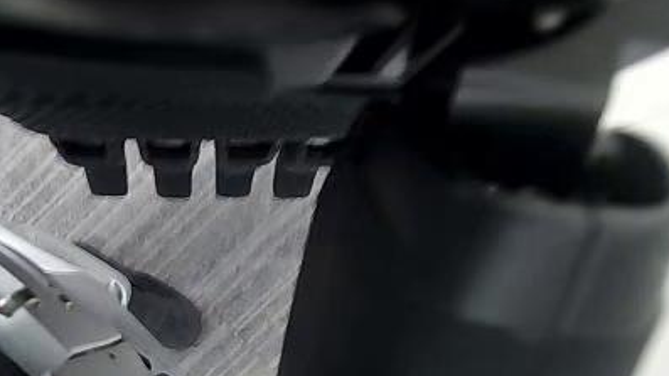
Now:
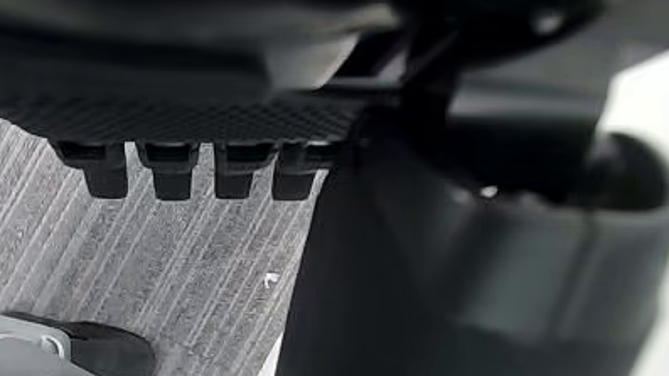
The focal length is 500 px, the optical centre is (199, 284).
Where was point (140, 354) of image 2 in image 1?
[187, 320]
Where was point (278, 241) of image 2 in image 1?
hidden
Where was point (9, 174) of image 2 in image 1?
hidden
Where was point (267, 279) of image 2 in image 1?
hidden
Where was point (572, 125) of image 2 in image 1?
on the gripper
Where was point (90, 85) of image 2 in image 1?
on the gripper
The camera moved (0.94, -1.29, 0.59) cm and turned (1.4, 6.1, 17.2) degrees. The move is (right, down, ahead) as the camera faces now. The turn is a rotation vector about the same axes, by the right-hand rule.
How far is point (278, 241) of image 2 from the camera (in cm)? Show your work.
In image 1: hidden, so can't triangulate
Estimated depth ≈ 61.7 cm
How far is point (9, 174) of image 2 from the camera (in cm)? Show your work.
In image 1: hidden, so can't triangulate
Estimated depth ≈ 57.9 cm
